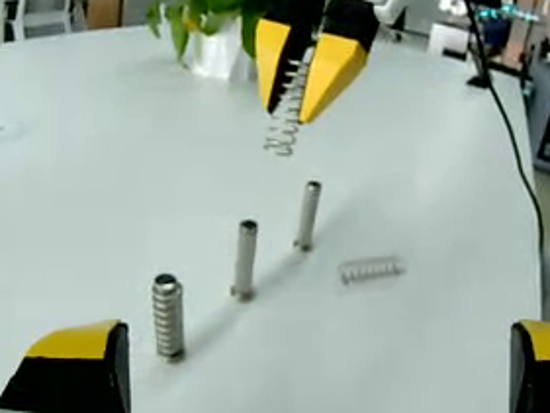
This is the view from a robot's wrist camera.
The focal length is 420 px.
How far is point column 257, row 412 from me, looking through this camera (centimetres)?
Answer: 20.3 cm, roughly.
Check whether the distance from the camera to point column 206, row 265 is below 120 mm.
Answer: No.
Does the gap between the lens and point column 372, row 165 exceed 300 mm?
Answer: Yes.
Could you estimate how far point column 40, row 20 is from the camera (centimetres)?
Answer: It's roughly 248.0 cm from the lens.
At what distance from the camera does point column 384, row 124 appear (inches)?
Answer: The depth is 25.6 in.
